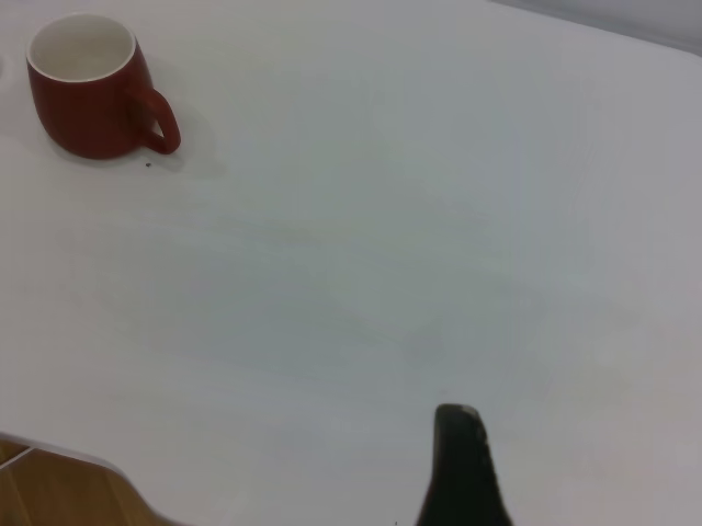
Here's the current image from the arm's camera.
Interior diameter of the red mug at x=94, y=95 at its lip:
78 millimeters
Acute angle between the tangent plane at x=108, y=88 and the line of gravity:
12 deg
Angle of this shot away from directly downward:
32 deg
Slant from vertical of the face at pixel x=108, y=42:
32 deg
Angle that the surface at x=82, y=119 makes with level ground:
87 deg
